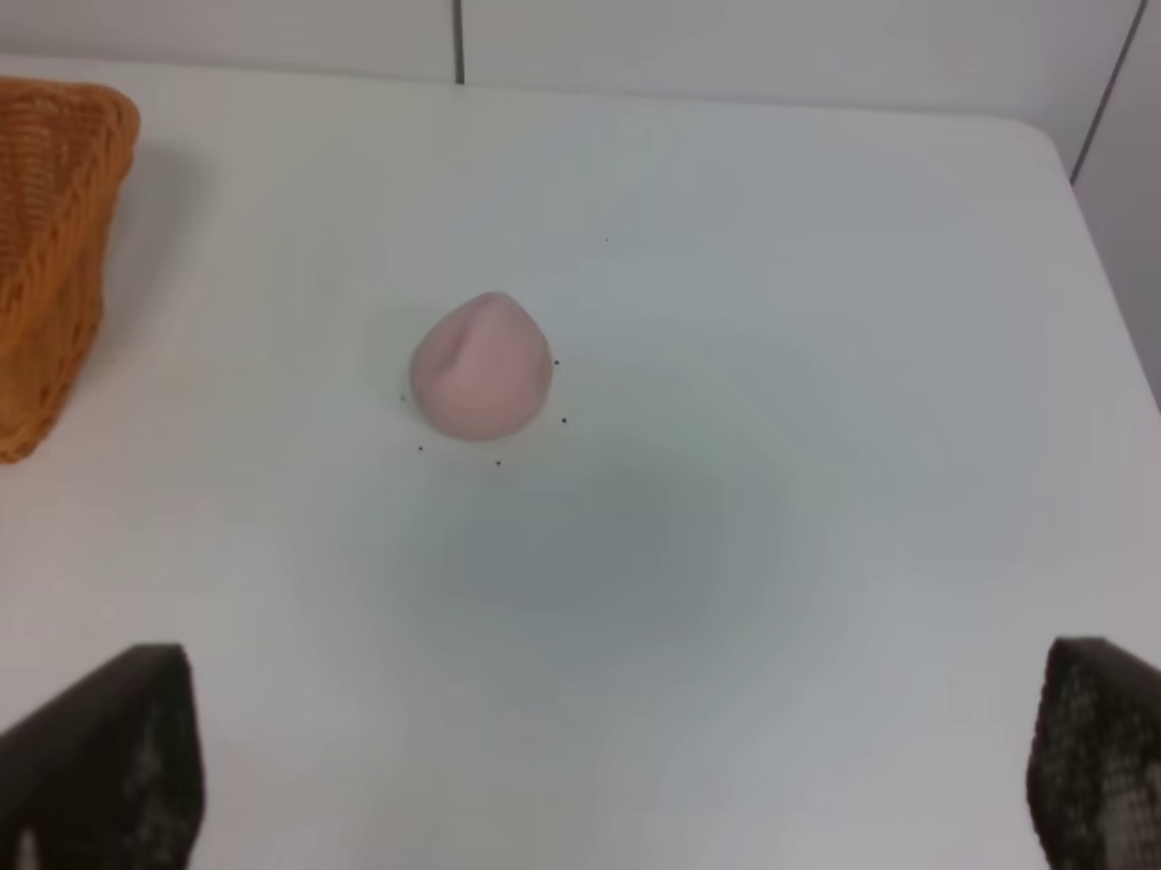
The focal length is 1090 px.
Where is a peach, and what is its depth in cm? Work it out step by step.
Position in the image: (481, 368)
Endpoints: (431, 425), (533, 322)
Span in pixels = √((533 − 431)² + (425 − 322)²) = 145 px
True span ≈ 6.6 cm
Depth = focal length × true span / span in pixels = 1090 × 6.6 / 145 = 49.6 cm
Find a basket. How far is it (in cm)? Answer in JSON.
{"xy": [46, 254], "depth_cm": 45.6}
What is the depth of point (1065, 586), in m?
0.437
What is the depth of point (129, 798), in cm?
9.7
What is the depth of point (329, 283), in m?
0.565
